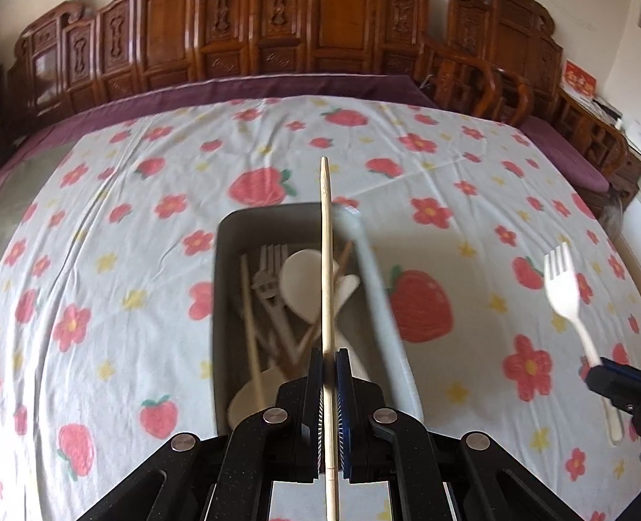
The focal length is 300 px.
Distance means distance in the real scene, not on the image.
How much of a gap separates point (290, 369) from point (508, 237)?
12.43 inches

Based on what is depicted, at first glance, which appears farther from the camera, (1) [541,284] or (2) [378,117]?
(2) [378,117]

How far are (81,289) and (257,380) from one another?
236 mm

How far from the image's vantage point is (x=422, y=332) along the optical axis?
0.246 m

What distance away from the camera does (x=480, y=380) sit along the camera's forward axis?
0.713 ft

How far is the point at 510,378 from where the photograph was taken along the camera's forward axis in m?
0.218

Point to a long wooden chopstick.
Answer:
(326, 264)

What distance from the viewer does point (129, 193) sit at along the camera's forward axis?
0.347 meters

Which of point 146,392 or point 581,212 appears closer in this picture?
point 146,392

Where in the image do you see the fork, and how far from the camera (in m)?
[567, 293], 0.129 m

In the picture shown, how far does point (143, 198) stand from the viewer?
34.0cm

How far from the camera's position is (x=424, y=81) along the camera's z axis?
37.75 inches

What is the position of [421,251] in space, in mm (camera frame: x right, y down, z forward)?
(107, -10, 304)

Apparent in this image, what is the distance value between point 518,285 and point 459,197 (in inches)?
5.82

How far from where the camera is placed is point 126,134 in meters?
0.464

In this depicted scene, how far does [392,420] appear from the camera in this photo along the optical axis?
0.243ft

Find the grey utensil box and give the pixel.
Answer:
(229, 313)

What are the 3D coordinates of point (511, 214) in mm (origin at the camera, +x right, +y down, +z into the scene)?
(273, -72, 363)

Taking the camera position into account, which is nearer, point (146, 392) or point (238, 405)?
point (238, 405)

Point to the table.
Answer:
(281,141)

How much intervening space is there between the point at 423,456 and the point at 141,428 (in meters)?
0.221
